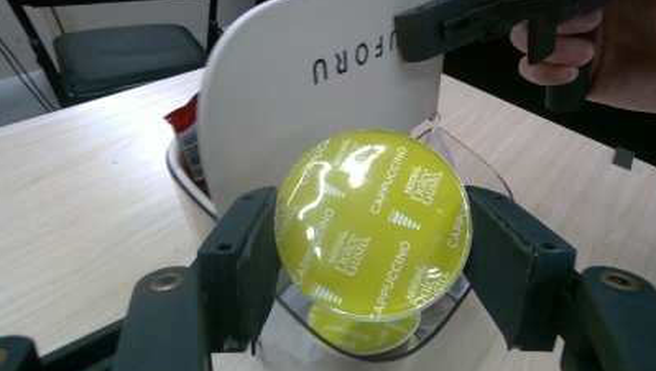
For this image, determine the depth of the yellow-lidded coffee capsule at pixel [374, 229]. [inches]
3.3 in.
For this image, determine the depth of the spot at pixel [444, 273]. [inches]
3.2 in.
For this image, determine the depth of the spot at pixel [351, 260]. [inches]
3.2 in.
For this image, determine the depth of the spot at pixel [374, 258]. [inches]
3.2 in.
For this image, determine the depth of the spot at pixel [531, 312]. [inches]
2.7 in.
For this image, determine the depth of the spot at pixel [43, 256]. [inches]
11.2 in.
What's the depth to the spot at pixel [548, 181]? [inches]
It's 15.4 in away.
